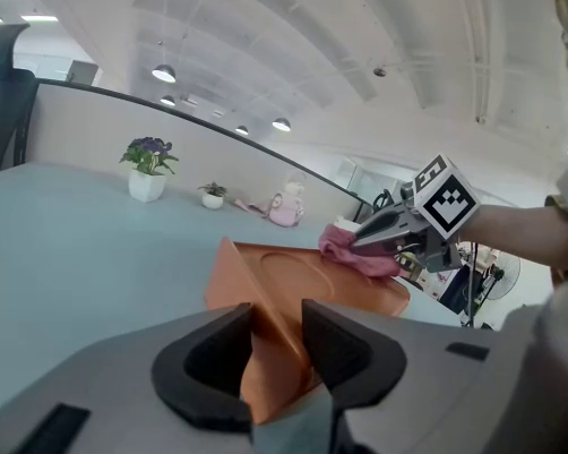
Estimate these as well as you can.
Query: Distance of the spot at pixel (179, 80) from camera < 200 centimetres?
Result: No.
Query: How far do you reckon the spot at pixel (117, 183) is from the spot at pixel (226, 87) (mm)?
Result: ~5482 millimetres.
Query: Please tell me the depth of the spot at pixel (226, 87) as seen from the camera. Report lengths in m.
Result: ~3.913 metres.
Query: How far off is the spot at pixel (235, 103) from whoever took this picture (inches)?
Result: ~182.6 inches.
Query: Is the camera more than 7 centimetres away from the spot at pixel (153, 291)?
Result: Yes.
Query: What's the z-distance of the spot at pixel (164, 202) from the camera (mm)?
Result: ~373 millimetres.
